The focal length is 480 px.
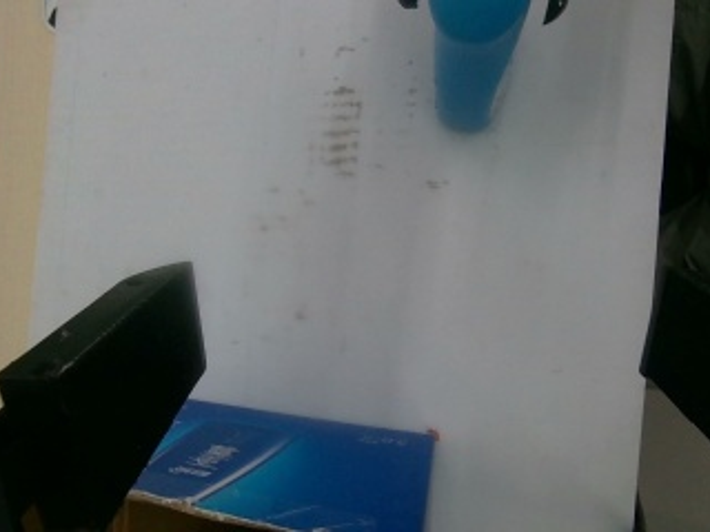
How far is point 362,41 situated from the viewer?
0.378m

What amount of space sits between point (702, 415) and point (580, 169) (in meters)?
0.301

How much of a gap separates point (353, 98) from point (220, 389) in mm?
255

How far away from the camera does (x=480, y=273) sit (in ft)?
1.166

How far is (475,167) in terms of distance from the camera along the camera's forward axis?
0.359 m

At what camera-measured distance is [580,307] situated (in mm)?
341

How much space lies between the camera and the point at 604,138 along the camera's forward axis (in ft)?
1.121

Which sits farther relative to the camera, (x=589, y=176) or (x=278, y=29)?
(x=278, y=29)

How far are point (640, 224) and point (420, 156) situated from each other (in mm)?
166

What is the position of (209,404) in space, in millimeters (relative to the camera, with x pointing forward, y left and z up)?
(384, 115, -110)

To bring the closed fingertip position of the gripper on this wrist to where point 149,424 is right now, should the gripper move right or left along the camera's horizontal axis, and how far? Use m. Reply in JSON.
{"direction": "left", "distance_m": 0.048}

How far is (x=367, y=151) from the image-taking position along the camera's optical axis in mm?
375

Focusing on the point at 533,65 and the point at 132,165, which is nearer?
the point at 533,65

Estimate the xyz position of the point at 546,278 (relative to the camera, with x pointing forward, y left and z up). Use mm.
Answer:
(346, -140, -9)

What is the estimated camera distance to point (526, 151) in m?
0.352

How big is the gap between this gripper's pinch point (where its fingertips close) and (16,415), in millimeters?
77

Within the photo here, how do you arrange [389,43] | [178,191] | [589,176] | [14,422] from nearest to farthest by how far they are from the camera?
[14,422] → [589,176] → [389,43] → [178,191]

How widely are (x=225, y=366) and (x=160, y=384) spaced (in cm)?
32.2

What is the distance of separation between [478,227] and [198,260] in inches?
8.87

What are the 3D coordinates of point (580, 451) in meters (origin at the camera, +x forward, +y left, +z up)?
(0.338, -0.162, -0.133)

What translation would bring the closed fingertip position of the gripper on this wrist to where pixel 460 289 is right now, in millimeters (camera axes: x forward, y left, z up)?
(245, -65, -10)

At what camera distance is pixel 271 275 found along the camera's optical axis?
38.7cm

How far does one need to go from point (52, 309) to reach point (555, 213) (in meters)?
0.424

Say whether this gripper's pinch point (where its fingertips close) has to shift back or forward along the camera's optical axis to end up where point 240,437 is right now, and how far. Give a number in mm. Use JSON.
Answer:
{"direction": "forward", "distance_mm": 205}

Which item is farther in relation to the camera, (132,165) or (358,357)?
(132,165)

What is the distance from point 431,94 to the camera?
14.43 inches

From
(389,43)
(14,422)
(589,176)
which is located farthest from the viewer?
(389,43)
